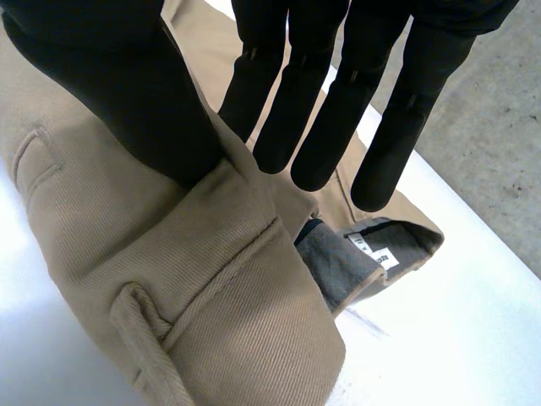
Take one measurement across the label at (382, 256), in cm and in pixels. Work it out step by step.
Actual span ~ 1.7 cm
Edges: (378, 250), (391, 267)
Span in pixels = sqrt((391 - 378)**2 + (267 - 250)**2) = 21 px
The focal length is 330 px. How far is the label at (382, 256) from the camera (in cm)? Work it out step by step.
Depth = focal length * actual span / span in pixels = 330 * 1.7 / 21 = 26.7 cm
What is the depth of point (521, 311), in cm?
42.0
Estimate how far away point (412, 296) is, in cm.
31.5
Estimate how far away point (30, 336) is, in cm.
13.2
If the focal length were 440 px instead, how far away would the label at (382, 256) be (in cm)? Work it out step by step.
Depth = focal length * actual span / span in pixels = 440 * 1.7 / 21 = 35.6 cm
